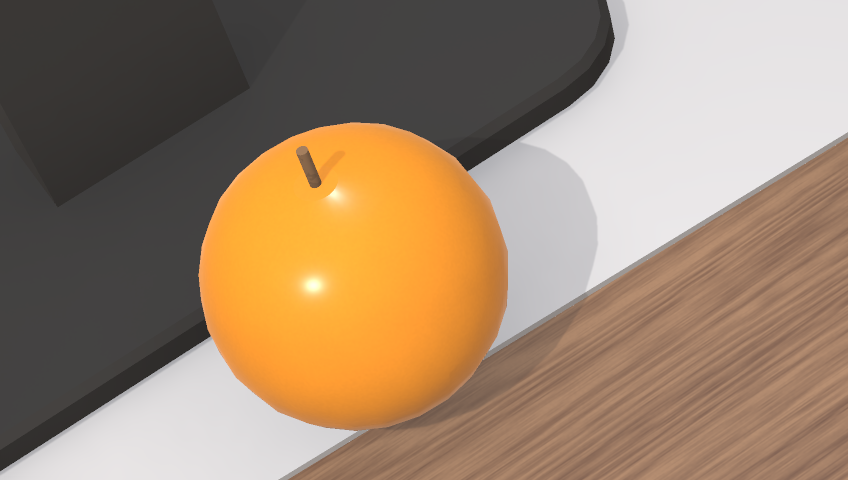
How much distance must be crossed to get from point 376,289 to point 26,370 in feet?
0.345

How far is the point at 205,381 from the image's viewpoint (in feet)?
1.722

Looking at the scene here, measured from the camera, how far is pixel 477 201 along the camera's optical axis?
1.577 ft

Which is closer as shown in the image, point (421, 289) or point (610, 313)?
point (421, 289)

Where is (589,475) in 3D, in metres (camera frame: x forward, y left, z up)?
(0.485, -0.035, -0.049)

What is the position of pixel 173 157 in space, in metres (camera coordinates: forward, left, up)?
(0.559, 0.060, 0.020)

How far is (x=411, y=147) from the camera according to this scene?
48.0 cm

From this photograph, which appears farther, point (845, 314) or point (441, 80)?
point (441, 80)

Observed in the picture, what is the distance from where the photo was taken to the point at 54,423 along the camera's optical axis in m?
0.520

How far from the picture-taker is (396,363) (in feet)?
1.533

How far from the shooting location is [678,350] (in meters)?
0.501

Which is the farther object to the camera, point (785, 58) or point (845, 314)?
point (785, 58)

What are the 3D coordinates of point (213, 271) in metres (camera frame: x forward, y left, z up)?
(0.477, 0.043, -0.006)

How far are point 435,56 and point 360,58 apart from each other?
19 mm

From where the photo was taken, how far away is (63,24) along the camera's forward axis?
527mm

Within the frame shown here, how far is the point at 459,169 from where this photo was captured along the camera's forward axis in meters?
0.485

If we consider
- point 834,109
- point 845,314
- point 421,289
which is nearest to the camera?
point 421,289

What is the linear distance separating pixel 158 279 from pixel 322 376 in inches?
3.15

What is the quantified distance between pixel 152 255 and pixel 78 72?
0.150 ft

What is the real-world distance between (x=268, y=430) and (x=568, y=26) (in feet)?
0.405

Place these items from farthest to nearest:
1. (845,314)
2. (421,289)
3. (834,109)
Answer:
(834,109), (845,314), (421,289)

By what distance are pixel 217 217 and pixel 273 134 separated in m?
0.075

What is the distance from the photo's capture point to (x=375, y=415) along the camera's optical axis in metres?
0.478
